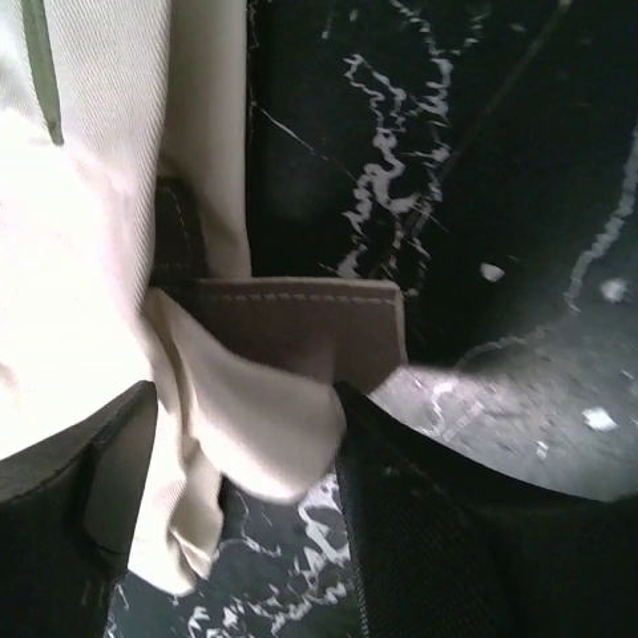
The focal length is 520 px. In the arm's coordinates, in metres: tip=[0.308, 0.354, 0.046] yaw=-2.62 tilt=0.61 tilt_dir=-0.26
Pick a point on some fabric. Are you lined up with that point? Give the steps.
Fabric: at (33, 99)
Where the gripper would land if lowered vertically: (243, 393)
Offset right in the picture ~ -0.055 m
Offset up in the picture ~ 0.078 m
Picture right, in the arm's axes = (cos(yaw), sin(yaw)) = (cos(-2.62), sin(-2.62)) = (-0.867, -0.498)
Picture up, in the arm's axes = (-sin(yaw), cos(yaw)) = (0.498, -0.867)
Move = offset right * picture right + offset up * picture up = -0.055 * (-0.867, -0.498) + 0.078 * (0.498, -0.867) = (0.087, -0.040) m
New position = tip + move = (0.308, 0.354) + (0.087, -0.040) = (0.395, 0.314) m
Length of the move = sqrt(0.087**2 + (-0.040)**2) = 0.096 m
Lined up (within 0.02 m)? 0.096 >= 0.02, so no
